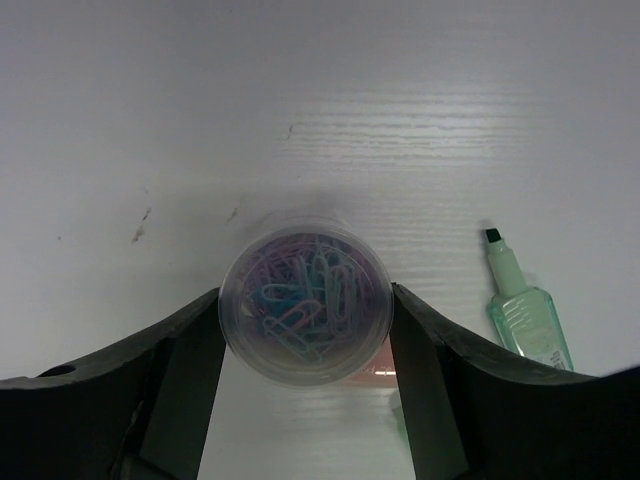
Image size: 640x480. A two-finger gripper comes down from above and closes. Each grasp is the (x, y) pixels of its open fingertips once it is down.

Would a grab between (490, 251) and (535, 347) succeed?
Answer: No

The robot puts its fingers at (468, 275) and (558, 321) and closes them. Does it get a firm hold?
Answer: No

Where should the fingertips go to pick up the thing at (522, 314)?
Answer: [[464, 318], [564, 280]]

